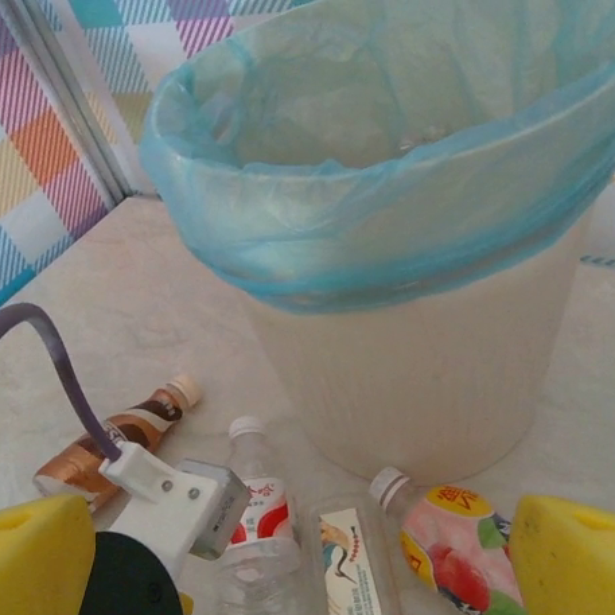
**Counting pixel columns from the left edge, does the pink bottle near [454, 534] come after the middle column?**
yes

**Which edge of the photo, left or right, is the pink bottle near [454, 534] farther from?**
left

